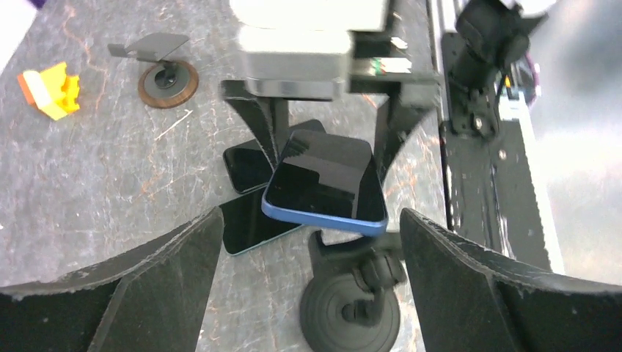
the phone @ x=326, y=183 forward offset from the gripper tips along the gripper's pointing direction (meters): 0.043
